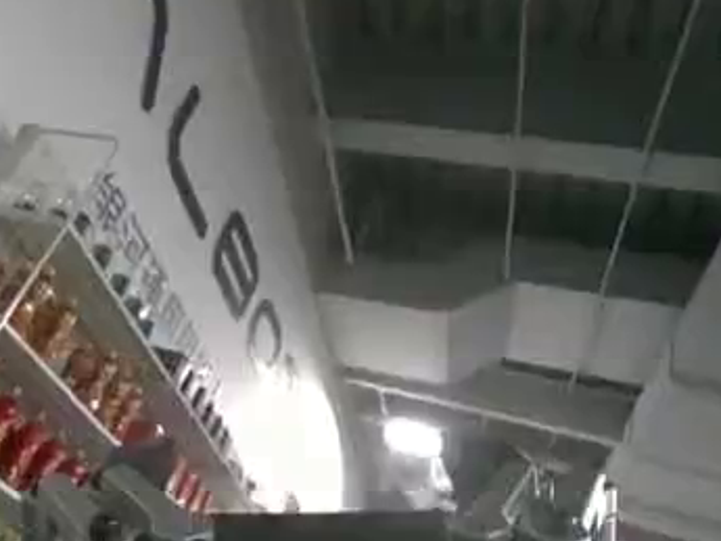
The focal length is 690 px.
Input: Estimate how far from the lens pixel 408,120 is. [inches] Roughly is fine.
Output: About 169 in
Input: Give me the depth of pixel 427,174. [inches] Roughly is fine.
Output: About 208 in
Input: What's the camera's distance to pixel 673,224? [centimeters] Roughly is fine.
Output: About 485 cm
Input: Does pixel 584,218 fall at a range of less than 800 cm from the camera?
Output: Yes
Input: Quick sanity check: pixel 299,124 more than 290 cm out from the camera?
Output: Yes
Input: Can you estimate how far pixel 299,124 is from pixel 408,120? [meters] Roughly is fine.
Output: About 0.71 m
